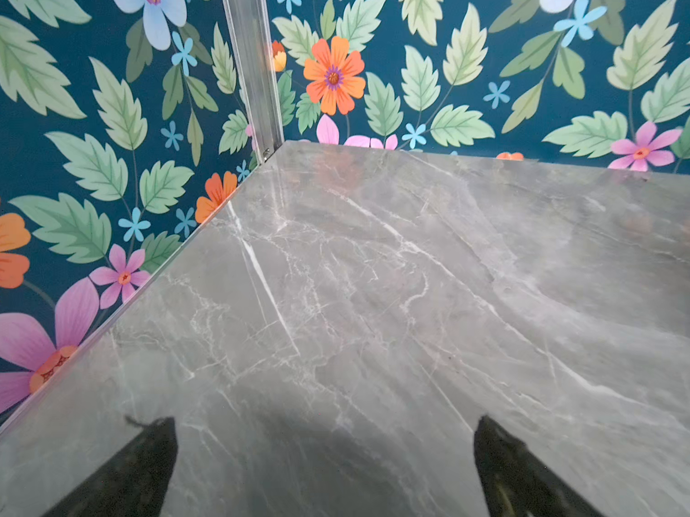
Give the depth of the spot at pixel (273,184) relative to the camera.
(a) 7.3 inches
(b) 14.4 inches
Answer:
b
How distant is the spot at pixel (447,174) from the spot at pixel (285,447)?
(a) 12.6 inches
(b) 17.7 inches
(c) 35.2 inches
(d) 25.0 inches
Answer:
a
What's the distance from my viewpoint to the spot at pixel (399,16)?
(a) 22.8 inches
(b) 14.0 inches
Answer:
b
